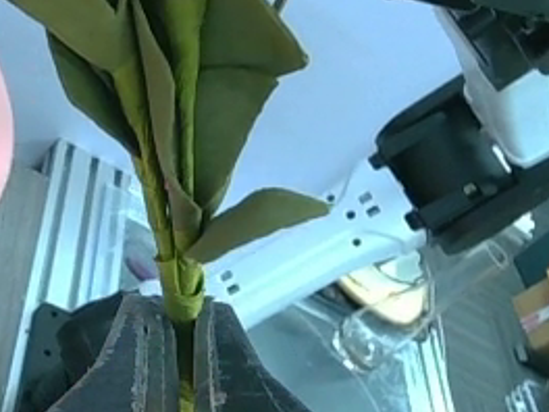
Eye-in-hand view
Input: Tell me how far into the scene the surface at x=221, y=394 sits, measured from the camera. Measure in centimeters. Number only.
Output: 9.5
Input: What depth does the camera see the surface at x=495, y=327 at in centimeters? Number only.
Output: 314.4
Input: From where this photo was taken, how far away is the surface at x=529, y=148 in centimeters? Number only.
Output: 48.2
Input: Tell me the distance from the camera to the surface at x=254, y=250. Measure in centimeters. Number only.
Output: 56.6
Input: If I'm looking through this camera, how far away is the surface at x=481, y=400 in centimeters? Number only.
Output: 274.4
Input: How far from the camera would you say the surface at x=541, y=86 is in centimeters? Number only.
Output: 42.0
